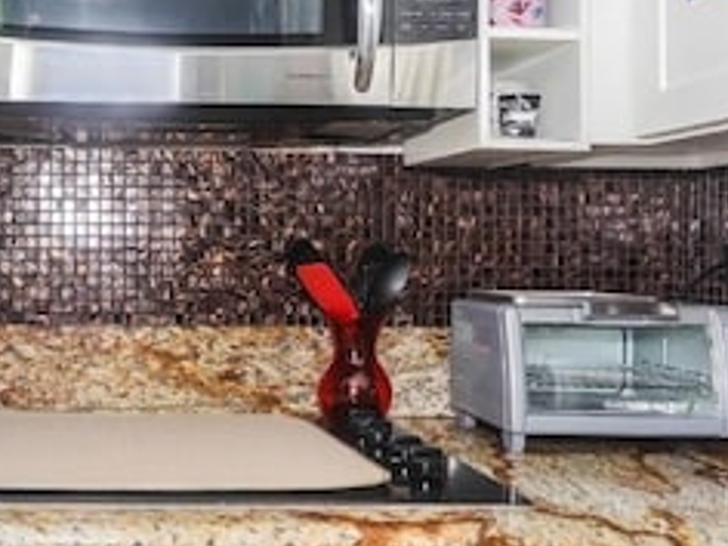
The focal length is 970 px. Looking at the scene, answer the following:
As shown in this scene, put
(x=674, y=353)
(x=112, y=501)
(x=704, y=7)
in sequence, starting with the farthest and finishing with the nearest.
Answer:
(x=674, y=353)
(x=704, y=7)
(x=112, y=501)

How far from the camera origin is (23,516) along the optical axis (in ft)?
3.34

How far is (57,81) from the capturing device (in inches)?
46.7

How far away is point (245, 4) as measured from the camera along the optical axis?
1275mm

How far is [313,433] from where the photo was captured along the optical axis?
150 centimetres

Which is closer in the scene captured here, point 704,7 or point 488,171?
point 704,7

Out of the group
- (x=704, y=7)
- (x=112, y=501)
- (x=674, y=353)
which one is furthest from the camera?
(x=674, y=353)

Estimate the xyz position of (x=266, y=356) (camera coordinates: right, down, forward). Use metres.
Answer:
(-0.17, 0.14, 1.67)

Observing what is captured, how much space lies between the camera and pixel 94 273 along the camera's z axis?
159 cm

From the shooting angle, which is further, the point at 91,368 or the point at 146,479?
the point at 91,368

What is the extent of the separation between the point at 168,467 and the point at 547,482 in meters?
0.48

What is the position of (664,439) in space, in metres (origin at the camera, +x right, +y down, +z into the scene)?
(0.42, 0.24, 1.58)

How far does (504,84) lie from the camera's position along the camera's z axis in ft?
5.21

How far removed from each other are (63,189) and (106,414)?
386 mm

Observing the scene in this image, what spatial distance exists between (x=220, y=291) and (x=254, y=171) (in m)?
0.21

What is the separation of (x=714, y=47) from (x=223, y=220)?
76cm

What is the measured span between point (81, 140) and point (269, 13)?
1.48 feet

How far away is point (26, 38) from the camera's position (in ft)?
3.84

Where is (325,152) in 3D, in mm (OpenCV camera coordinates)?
(-73, -207, 1688)

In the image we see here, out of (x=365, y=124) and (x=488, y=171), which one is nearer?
(x=365, y=124)

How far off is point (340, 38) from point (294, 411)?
669mm

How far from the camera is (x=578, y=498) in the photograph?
1252 millimetres

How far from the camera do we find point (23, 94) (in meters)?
1.17
